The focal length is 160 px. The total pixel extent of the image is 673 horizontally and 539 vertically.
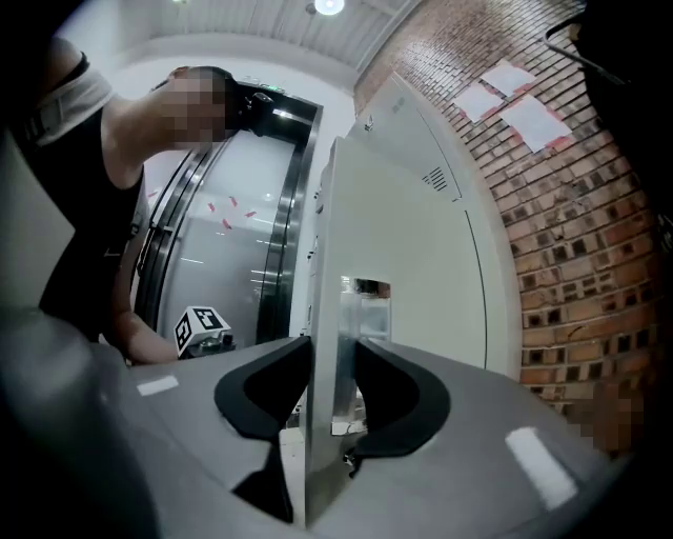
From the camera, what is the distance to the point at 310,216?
3.823 ft

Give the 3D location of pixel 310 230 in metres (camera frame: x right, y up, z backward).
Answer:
(-0.189, 0.263, -1.135)

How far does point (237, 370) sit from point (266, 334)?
1.100 meters

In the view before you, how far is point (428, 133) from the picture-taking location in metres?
0.335

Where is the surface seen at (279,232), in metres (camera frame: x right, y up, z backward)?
(-0.443, 0.262, -1.172)

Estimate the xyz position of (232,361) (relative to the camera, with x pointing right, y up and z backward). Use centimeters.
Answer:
(-4.3, -3.9, -5.3)

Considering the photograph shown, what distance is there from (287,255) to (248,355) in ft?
3.610

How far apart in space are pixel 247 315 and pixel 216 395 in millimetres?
1157

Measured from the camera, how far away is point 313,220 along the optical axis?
115.6cm

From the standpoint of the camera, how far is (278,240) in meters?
1.155

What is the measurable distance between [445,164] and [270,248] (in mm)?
1141

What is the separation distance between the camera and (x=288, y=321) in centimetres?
98.3

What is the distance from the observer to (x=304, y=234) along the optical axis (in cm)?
112.7

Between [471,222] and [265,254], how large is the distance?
1.189 m

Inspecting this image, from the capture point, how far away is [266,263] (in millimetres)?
1116

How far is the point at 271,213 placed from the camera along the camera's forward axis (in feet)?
3.926

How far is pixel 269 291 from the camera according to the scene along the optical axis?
41.63 inches
